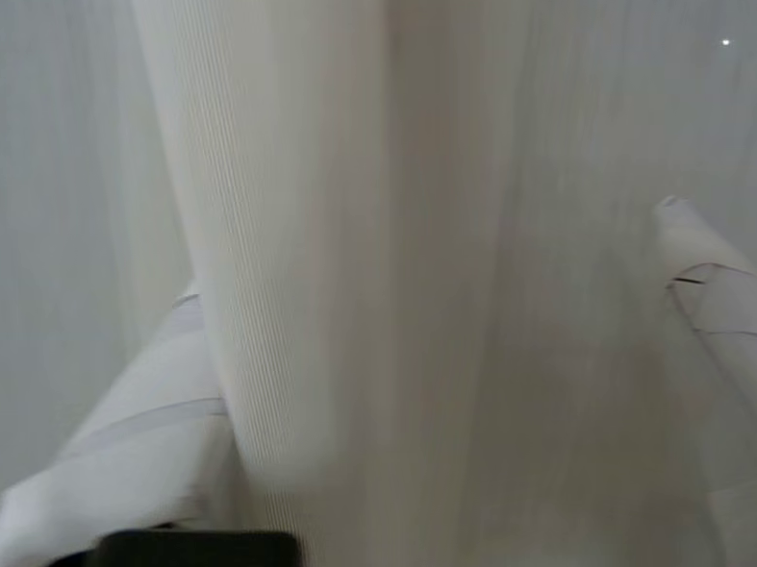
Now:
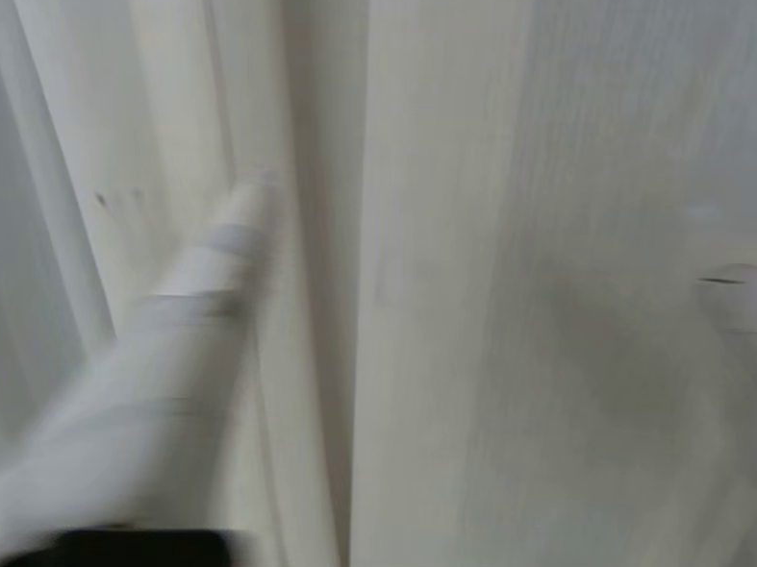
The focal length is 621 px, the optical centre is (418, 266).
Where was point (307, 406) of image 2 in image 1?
out of view
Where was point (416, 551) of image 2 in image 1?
out of view
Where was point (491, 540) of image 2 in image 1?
out of view
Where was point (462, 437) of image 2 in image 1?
out of view
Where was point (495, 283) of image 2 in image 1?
out of view
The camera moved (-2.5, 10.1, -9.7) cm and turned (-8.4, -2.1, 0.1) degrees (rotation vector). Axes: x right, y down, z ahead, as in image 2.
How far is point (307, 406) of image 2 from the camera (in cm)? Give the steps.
Match in image 1: out of view, so can't triangulate
Depth by eye ≈ 41.2 cm
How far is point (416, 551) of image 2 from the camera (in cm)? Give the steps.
Match in image 1: out of view, so can't triangulate
Depth by eye ≈ 47.4 cm
